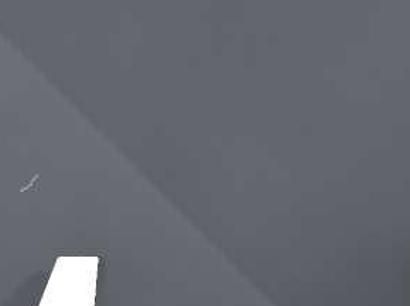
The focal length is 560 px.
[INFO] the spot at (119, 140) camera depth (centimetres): 13.1
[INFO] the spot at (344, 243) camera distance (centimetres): 14.5
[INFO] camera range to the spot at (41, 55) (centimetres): 12.3
